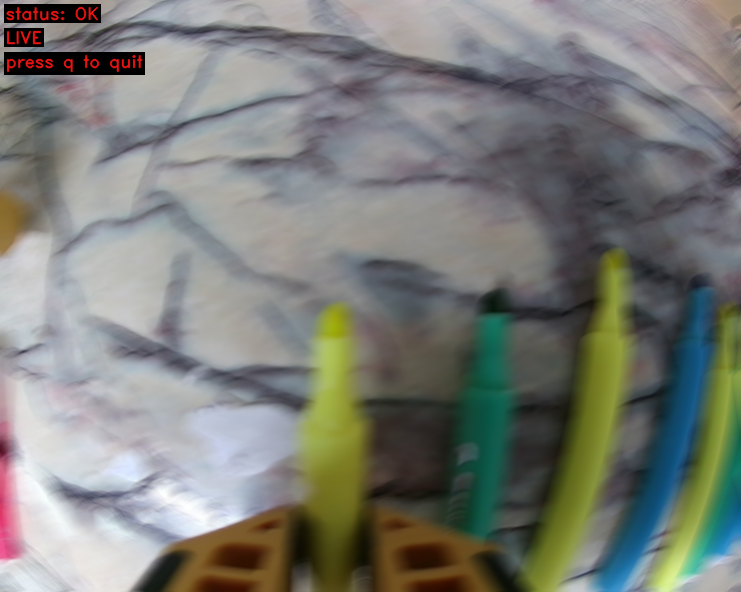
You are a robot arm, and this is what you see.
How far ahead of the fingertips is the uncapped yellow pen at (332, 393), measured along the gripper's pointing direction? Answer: 6mm from the fingertips.
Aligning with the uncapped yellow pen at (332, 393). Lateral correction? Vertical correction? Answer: Translate 3mm to the left and 29mm up.
